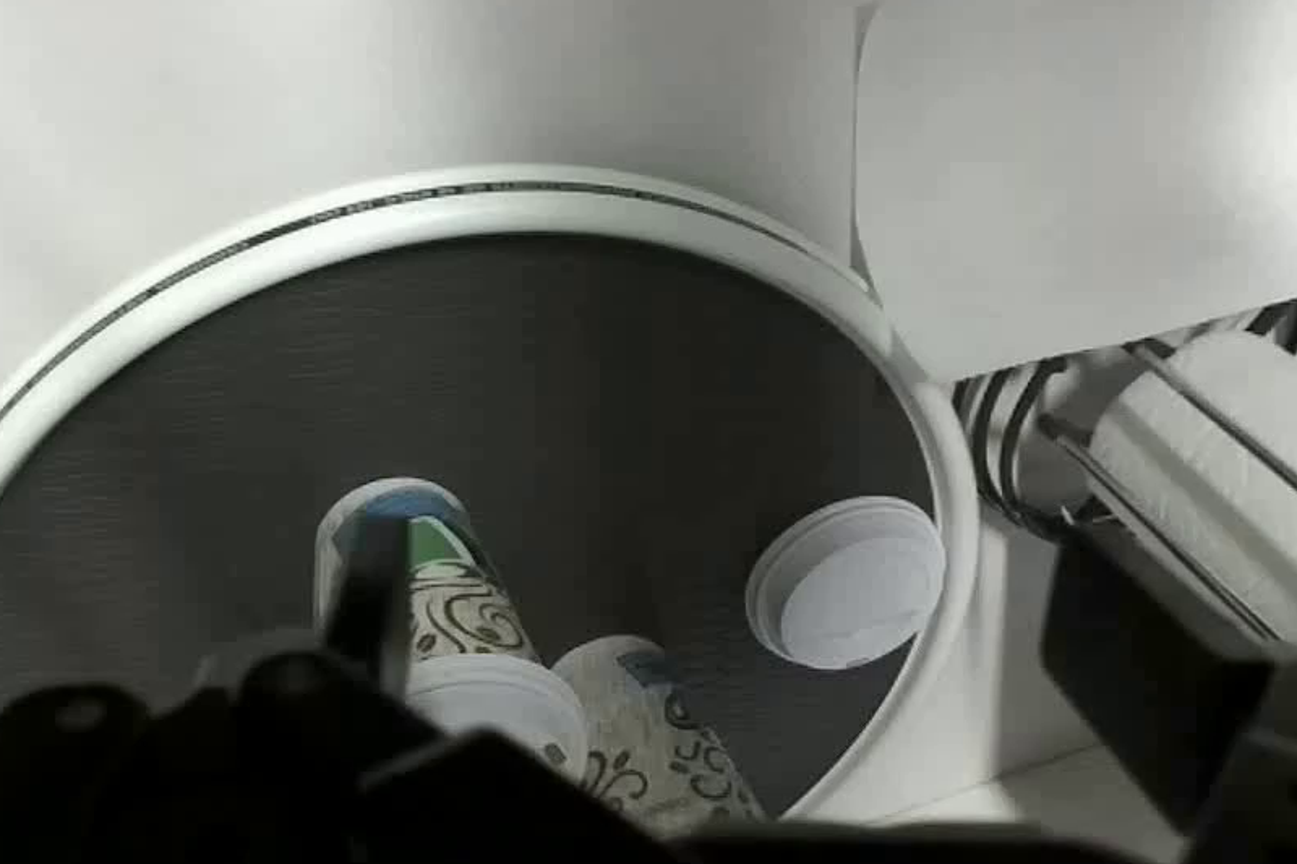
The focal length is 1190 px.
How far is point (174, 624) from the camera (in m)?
0.453
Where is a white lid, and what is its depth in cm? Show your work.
Position in the image: (845, 582)
Edges: (753, 631), (939, 538)
Apparent span = sqrt((939 - 753)^2 + (631 - 538)^2) = 208 px
True span ≈ 8.8 cm
Distance from the camera = focal length * true span / apparent span = 1190 * 8.8 / 208 = 50.3 cm
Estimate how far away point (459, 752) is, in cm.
9.6
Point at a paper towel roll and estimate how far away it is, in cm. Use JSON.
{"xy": [1190, 124], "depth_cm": 42.0}
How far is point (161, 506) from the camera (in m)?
0.419
